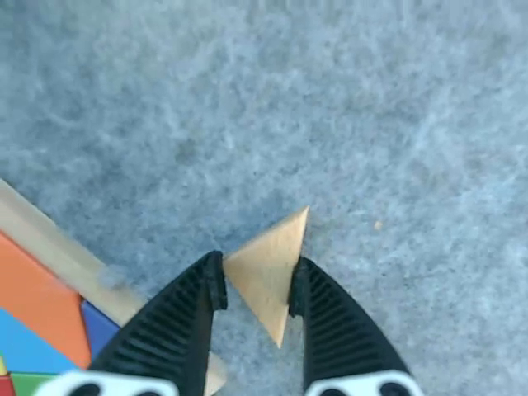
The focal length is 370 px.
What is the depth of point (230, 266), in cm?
11.7
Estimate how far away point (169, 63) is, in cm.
11.3
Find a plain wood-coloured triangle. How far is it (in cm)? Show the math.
Location: (264, 264)
Edge pixels: (223, 262), (291, 276)
Apparent span = sqrt((291 - 223)^2 + (276 - 262)^2) = 69 px
True span: about 2.2 cm
Distance = focal length * true span / apparent span = 370 * 2.2 / 69 = 11.8 cm
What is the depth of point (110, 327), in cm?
13.4
